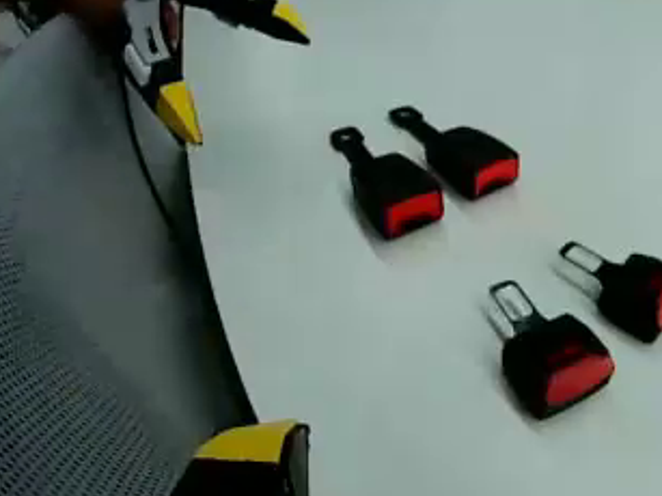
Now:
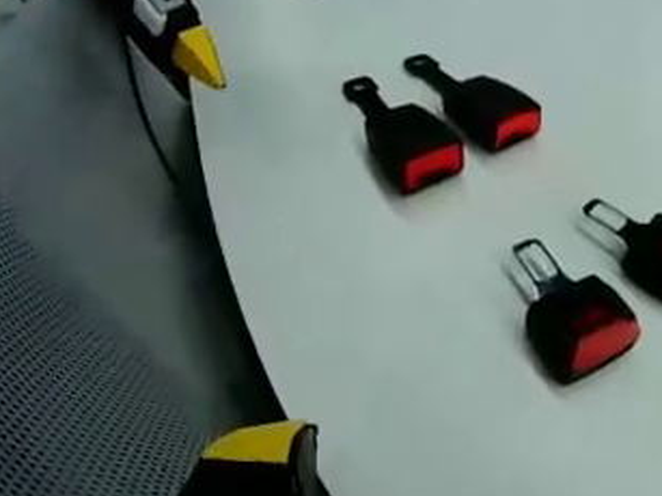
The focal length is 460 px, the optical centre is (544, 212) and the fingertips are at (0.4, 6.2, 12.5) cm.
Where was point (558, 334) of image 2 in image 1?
[532, 370]
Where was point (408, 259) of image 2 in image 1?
[390, 302]
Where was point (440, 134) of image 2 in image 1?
[422, 182]
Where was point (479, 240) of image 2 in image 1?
[458, 282]
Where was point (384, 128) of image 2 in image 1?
[368, 176]
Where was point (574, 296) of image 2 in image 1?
[548, 334]
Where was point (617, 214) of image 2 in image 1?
[593, 256]
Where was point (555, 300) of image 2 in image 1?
[529, 338]
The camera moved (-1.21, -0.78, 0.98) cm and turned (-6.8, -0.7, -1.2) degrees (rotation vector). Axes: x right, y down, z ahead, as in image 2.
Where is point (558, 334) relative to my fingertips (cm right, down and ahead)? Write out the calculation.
Match in image 1: (532, 370)
Lens distortion: small
With the camera's turn undone = (532, 370) rotated by (6.8, 0.7, 1.2) degrees = (535, 311)
Shift in x = 535 - 558 = -23 px
Pixels from centre = 535 - 544 = -9 px
Depth = (focal length * move right - pixels from centre * move ahead) / shift = (460 * (-1.21) - (-9) * 0.98) / (-23) = (-556.6 - (-8.82)) / (-23) = -547.78 / (-23) = 23.8 cm
Right of the camera = (x - centre x) * depth / focal length = (558 - 544) * 23.8 / 460 = 0.7 cm
Down from the camera = (y - centre y) * depth / focal length = (334 - 212) * 23.8 / 460 = 6.3 cm
From the fingertips = (right, down, depth) - fingertips = (0.7, 6.3, 23.8) - (0.4, 6.2, 12.5) = (0.3, 0.1, 11.3) cm
Is that point where the fingertips would close? no
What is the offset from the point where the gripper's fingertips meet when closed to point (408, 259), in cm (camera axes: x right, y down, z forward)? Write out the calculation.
Match in image 1: (390, 302)
Lens distortion: too large to triangulate
Depth ≈ 27.7 cm
Right of the camera ≈ -8.5 cm
Down from the camera ≈ 2.9 cm
From the fingertips = (right, down, depth) - fingertips = (-8.5, 2.9, 27.7) - (0.4, 6.2, 12.5) = (-8.9, -3.3, 15.2) cm
Is that point where the fingertips would close? no
